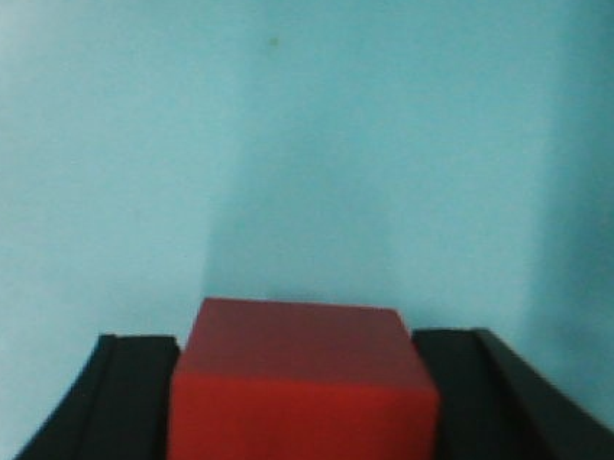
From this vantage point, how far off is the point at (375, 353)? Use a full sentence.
The z-distance from the camera to the point at (375, 353) is 10.5 cm.

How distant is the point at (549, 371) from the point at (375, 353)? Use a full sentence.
A straight line from the point at (375, 353) to the point at (549, 371) would be 5.9 cm long.

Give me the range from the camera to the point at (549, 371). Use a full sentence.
The range from the camera to the point at (549, 371) is 14.9 cm.

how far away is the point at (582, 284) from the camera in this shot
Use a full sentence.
The distance from the camera to the point at (582, 284) is 14.5 cm.

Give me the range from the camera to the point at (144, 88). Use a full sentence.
In this image, the depth of the point at (144, 88) is roughly 14.1 cm.

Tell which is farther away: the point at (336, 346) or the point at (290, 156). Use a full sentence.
Looking at the point at (336, 346) and the point at (290, 156), the one further back is the point at (290, 156).

